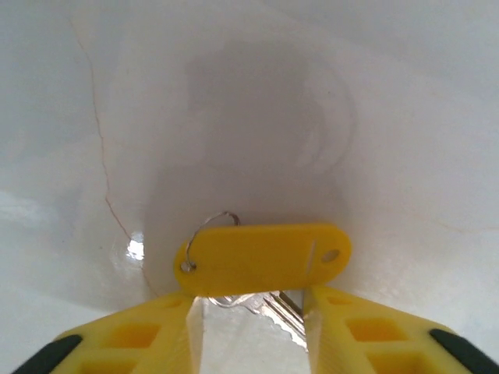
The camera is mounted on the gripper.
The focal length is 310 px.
* **real length of the yellow tag @ 239,260:** 47 mm
* **the yellow tag @ 239,260 camera depth:** 78 mm
